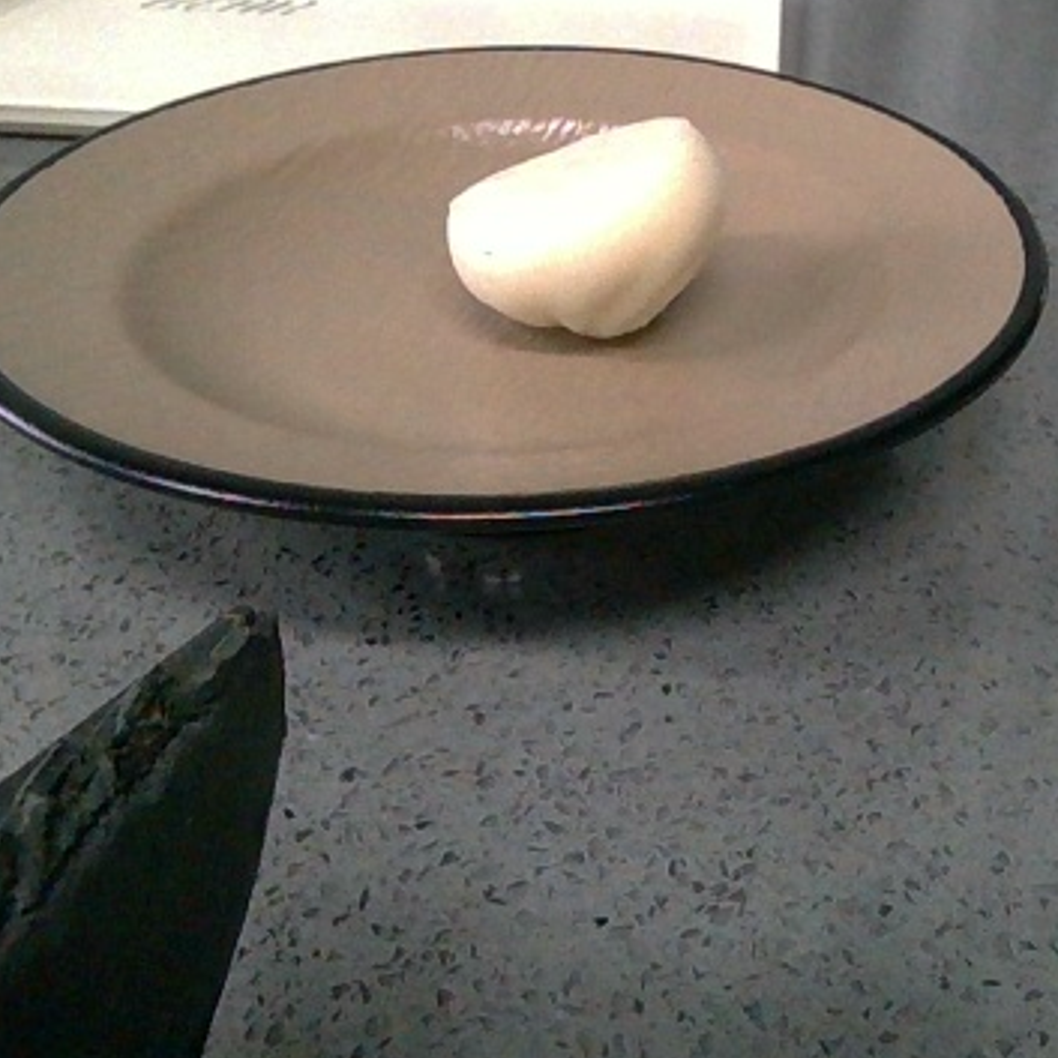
- width across the bun: 5.4 cm
- the bun distance to camera: 23.1 cm
